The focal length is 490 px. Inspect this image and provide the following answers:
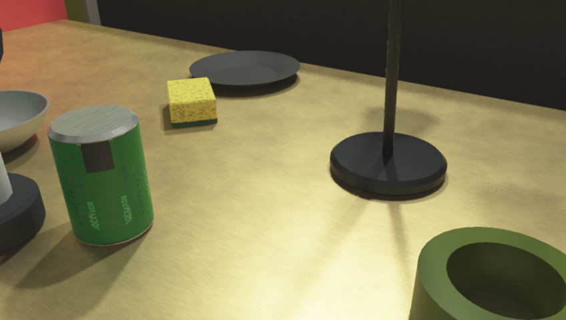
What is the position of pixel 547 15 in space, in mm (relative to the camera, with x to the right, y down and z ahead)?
(416, -227, 775)

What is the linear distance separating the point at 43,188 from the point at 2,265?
0.127m

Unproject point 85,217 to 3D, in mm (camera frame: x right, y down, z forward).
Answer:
(-169, 49, 424)

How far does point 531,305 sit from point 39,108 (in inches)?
24.06

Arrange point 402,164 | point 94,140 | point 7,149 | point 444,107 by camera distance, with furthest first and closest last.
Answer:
point 444,107 > point 7,149 > point 402,164 > point 94,140

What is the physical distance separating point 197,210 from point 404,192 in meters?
0.210

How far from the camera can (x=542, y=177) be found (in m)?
0.541

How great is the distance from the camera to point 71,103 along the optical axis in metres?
0.751

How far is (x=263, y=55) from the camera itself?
35.82 inches

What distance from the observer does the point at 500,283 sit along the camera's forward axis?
1.242 ft

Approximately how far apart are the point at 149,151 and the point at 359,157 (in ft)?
0.844

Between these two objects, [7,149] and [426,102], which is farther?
[426,102]

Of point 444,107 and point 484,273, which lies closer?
point 484,273

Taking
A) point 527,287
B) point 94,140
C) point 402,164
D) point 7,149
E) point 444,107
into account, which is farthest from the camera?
point 444,107

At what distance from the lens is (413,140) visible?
1.919 ft

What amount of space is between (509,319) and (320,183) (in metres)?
0.265

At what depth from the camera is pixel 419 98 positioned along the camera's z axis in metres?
0.753

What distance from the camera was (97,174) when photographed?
40.4 cm

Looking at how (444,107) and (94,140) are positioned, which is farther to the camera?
(444,107)

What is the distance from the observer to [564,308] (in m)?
0.306

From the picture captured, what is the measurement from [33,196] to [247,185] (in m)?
0.207

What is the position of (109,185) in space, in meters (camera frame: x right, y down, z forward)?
(-0.145, 0.021, 0.412)

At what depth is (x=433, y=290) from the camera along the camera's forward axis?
1.055 feet
